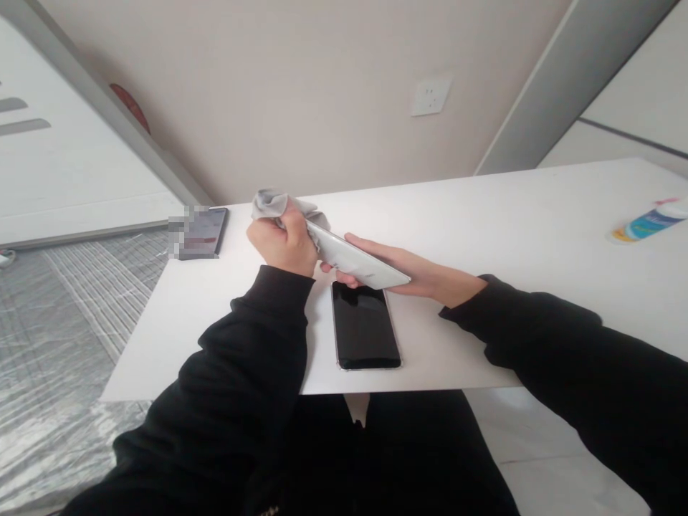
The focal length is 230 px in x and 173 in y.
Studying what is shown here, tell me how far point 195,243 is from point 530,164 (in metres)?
0.95

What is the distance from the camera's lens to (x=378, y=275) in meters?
0.25

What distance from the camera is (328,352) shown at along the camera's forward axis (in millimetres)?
262

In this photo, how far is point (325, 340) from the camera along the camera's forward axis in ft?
0.89

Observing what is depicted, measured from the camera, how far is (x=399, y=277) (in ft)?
0.76

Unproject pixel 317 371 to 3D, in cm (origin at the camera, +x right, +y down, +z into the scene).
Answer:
(-3.0, 16.9, 25.1)

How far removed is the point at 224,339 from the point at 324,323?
12.1 centimetres

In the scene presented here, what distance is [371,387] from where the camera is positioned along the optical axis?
233 millimetres

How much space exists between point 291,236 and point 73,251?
96.8cm

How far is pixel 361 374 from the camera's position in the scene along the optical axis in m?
0.24

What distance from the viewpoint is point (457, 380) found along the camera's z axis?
23.4 centimetres

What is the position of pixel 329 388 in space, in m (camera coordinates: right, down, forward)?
(-0.016, 0.184, 0.237)

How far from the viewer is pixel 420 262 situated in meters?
0.24

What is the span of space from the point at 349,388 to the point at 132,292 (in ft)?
2.11

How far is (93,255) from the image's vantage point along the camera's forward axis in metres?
0.65

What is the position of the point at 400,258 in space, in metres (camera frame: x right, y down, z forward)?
(0.055, 0.000, 0.234)
